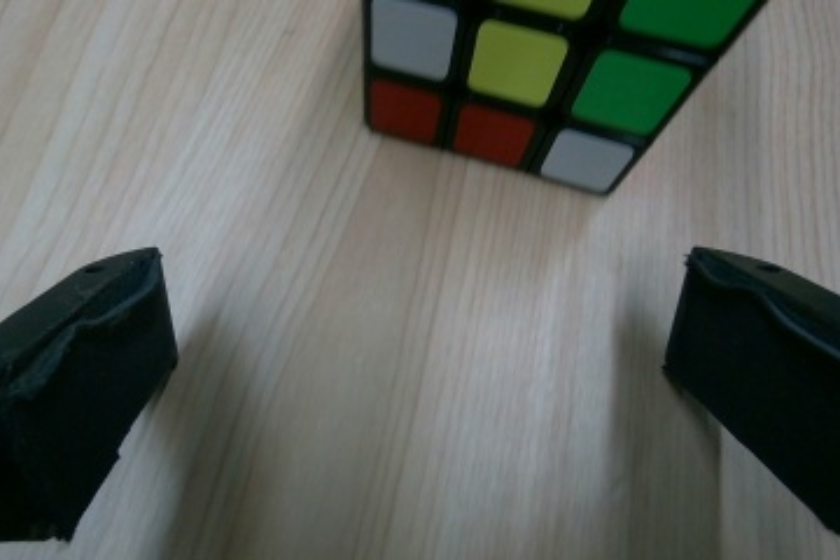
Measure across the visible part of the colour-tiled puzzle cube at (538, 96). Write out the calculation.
True span: about 5.9 cm
Edge pixels: (367, 96), (687, 96)
Span in pixels = 687 - 367 = 320 px
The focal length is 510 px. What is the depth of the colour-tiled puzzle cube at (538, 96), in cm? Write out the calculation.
Distance = focal length * true span / span in pixels = 510 * 5.9 / 320 = 9.4 cm
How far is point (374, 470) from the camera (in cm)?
8.8
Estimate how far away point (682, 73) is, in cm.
8.1
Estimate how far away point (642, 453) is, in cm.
8.9
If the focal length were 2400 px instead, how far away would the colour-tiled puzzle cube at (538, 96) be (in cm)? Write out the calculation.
Distance = focal length * true span / span in pixels = 2400 * 5.9 / 320 = 44.2 cm
